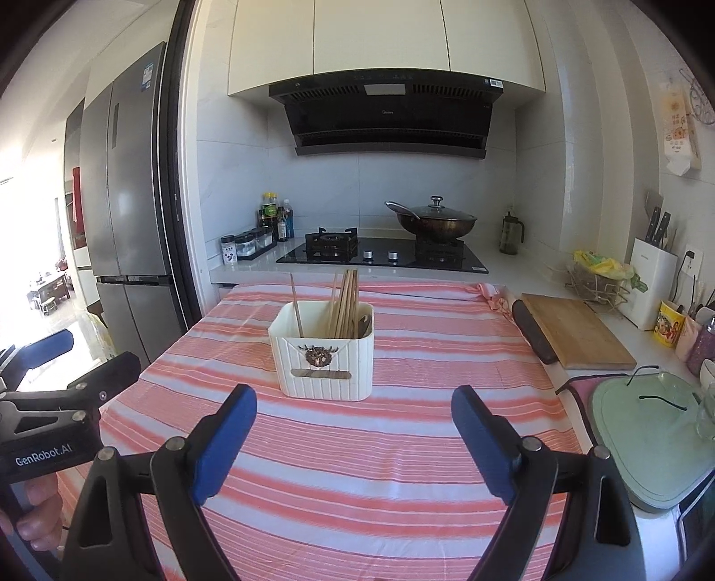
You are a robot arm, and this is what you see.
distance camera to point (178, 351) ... 556 mm
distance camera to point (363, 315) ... 489 mm
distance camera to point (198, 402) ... 420 mm
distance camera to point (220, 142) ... 845 mm
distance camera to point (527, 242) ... 977 mm
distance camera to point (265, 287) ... 853 mm
